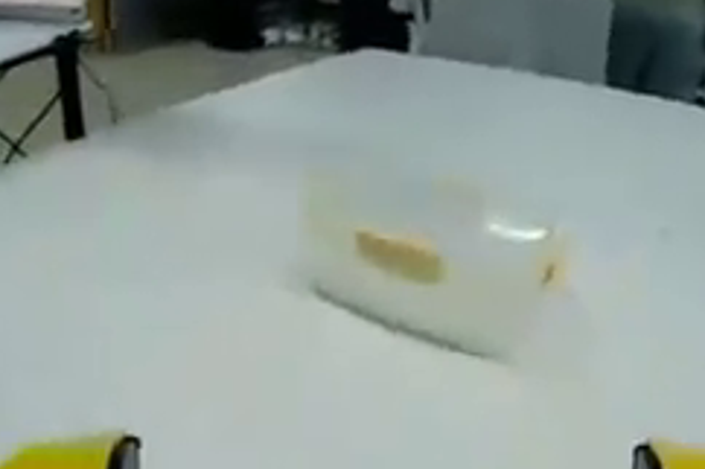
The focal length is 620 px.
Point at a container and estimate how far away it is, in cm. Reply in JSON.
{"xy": [429, 257], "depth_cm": 38.9}
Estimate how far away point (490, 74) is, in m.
1.19
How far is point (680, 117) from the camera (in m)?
0.96
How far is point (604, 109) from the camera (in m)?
0.98
